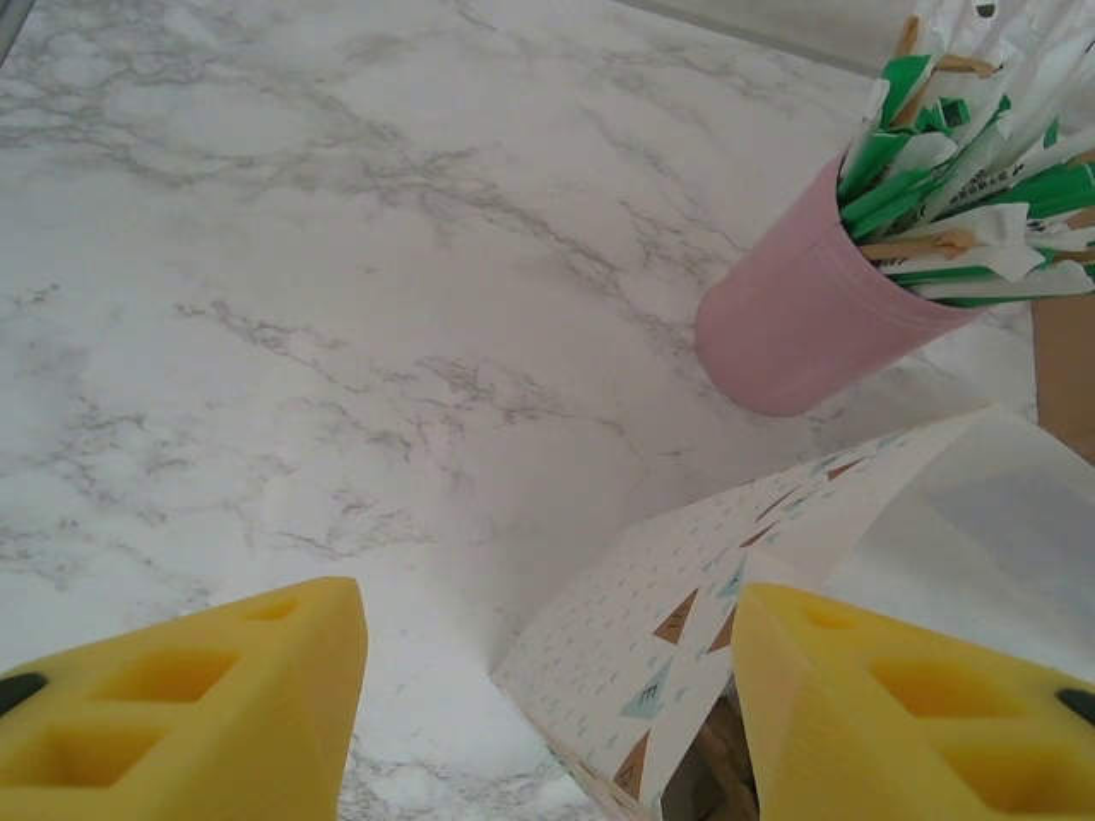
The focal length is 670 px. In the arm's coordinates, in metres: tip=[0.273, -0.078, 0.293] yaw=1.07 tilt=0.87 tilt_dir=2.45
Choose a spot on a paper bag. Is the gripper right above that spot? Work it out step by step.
Paper bag: pixel (955, 531)
Where the gripper would land: (433, 634)
Offset right in the picture: about 0.131 m
Offset up in the picture: about 0.028 m
Picture right, in the arm's axes = (cos(yaw), sin(yaw)) = (cos(1.07), sin(1.07)) = (0.480, 0.877)
Picture up, in the arm's axes = (-sin(yaw), cos(yaw)) = (-0.877, 0.480)
Move = offset right * picture right + offset up * picture up = 0.131 * (0.480, 0.877) + 0.028 * (-0.877, 0.480) = (0.038, 0.128) m
Goal = tip + move = (0.273, -0.078) + (0.038, 0.128) = (0.311, 0.050) m
Length of the move = sqrt(0.038^2 + 0.128^2) = 0.134 m
Lined up (within 0.02 m)? 0.134 >= 0.02, so no
